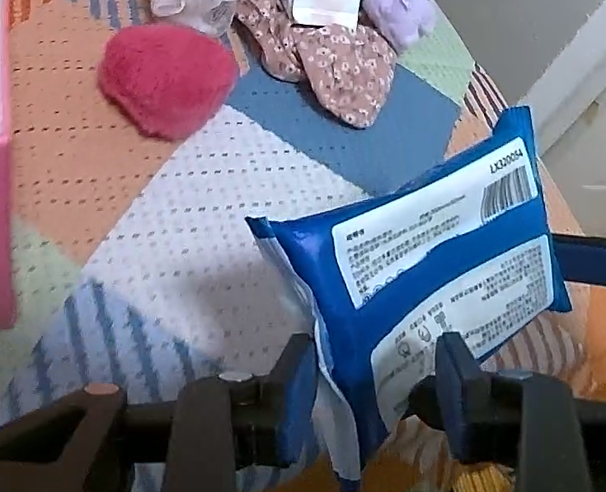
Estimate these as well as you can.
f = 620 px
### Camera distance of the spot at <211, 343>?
I'd say 24.4 centimetres.

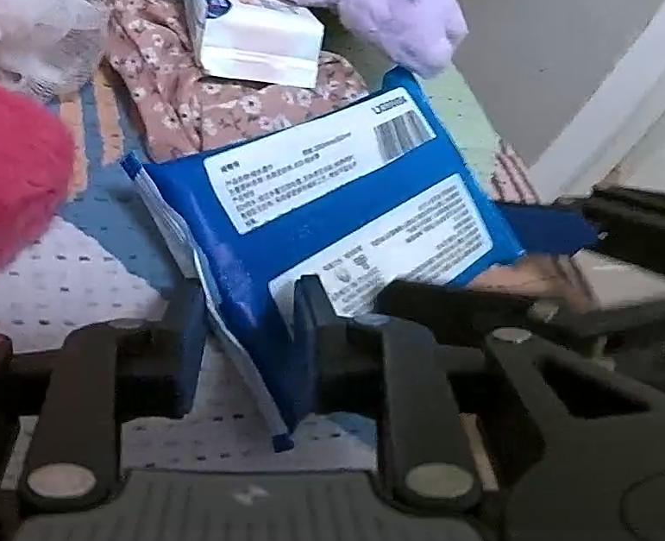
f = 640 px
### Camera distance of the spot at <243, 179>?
I'd say 16.8 centimetres.

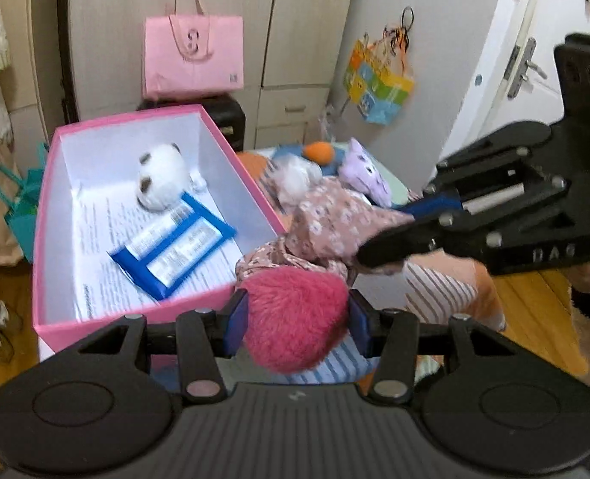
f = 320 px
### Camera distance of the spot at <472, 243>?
I'd say 12.2 centimetres.

